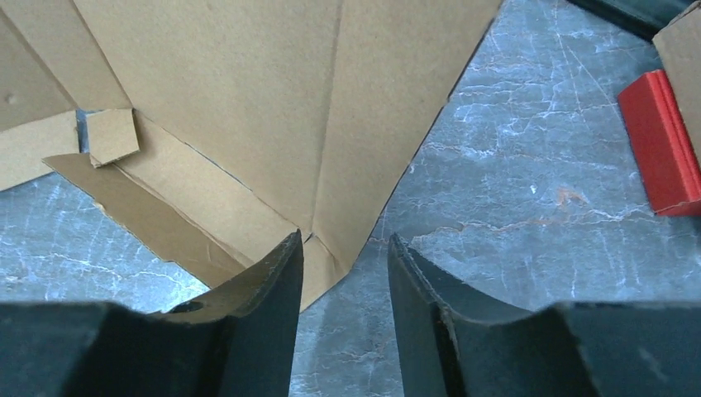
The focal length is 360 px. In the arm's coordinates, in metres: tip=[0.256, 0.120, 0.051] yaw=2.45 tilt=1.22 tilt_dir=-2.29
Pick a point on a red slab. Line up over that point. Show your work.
Red slab: at (665, 141)
Going straight down, the gripper lands at: (343, 248)
Gap right in the image ≈ 0.181 m
Gap up in the image ≈ 0.063 m
Image right, in the arm's axes = (cos(yaw), sin(yaw)) = (cos(2.45), sin(2.45)) = (-0.770, 0.638)
Image up, in the arm's axes = (-sin(yaw), cos(yaw)) = (-0.638, -0.770)
Move = gap right × image right + gap up × image up = 0.181 × (-0.770, 0.638) + 0.063 × (-0.638, -0.770) = (-0.180, 0.067) m
Target = tip + move = (0.256, 0.120) + (-0.180, 0.067) = (0.076, 0.187) m
Length of the move = √((-0.180)² + 0.067²) = 0.192 m
Already lined up (within 0.02 m)? 0.192 ≥ 0.02, so no
